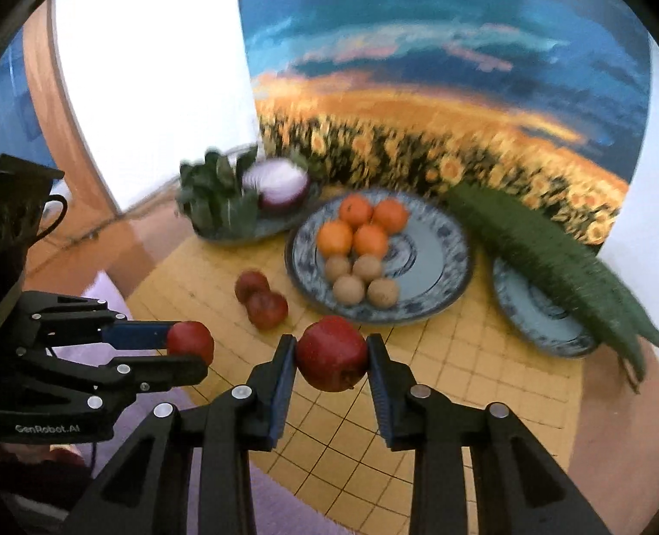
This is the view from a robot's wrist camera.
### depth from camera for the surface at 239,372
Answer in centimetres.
around 18.5 cm

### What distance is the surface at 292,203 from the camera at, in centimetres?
around 27.2 cm

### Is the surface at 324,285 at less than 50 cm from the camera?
yep

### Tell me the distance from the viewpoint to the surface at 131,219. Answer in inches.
around 16.2 in

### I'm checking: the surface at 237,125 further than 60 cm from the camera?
nope

